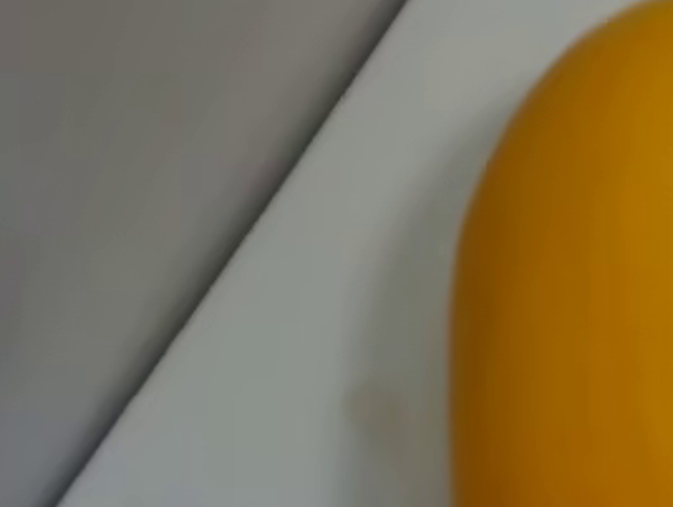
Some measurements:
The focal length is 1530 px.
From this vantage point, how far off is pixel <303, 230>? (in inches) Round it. 10 inches, roughly.
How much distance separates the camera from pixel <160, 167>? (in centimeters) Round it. Somewhere near 26 centimeters.
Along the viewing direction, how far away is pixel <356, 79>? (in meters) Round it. The depth is 0.26 meters.
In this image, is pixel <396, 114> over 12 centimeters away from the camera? yes
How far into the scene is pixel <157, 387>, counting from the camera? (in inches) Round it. Estimated at 10 inches.
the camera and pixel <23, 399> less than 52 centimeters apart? yes
